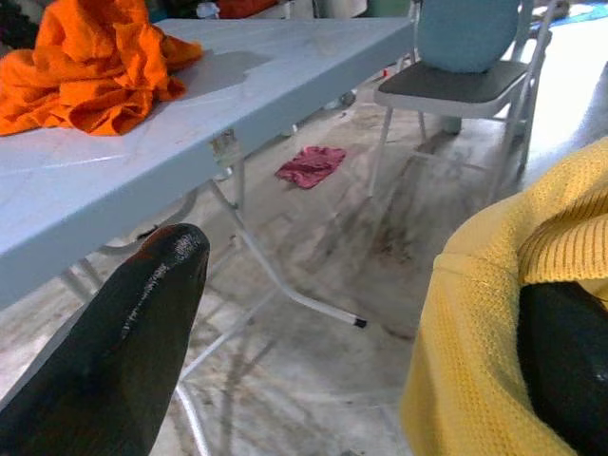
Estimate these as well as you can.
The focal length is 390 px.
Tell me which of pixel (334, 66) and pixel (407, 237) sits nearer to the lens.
Pixel (334, 66)
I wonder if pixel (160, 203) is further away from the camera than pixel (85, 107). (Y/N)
N
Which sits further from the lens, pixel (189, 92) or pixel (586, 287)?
Pixel (189, 92)
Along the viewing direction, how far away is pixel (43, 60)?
Approx. 17.5 inches
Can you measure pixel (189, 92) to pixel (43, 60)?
Approx. 6.4 inches
